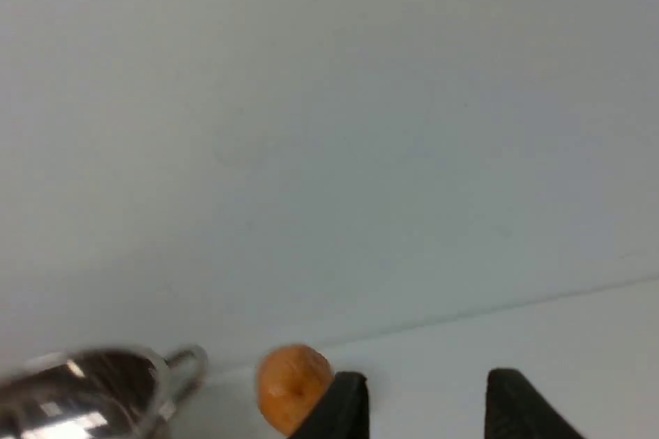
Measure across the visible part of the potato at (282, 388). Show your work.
Actual size ≈ 6.4 cm
Endpoints: (262, 414), (314, 350)
Size in pixels = √((314 - 262)² + (414 - 350)²) = 82 px
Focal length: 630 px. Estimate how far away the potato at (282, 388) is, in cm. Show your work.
Distance from the camera = focal length × actual size / size in pixels = 630 × 6.4 / 82 = 49.2 cm
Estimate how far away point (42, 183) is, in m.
0.564
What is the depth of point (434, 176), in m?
0.552
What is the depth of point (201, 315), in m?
0.613
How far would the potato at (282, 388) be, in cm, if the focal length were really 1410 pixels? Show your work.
Distance from the camera = focal length × actual size / size in pixels = 1410 × 6.4 / 82 = 110.0 cm
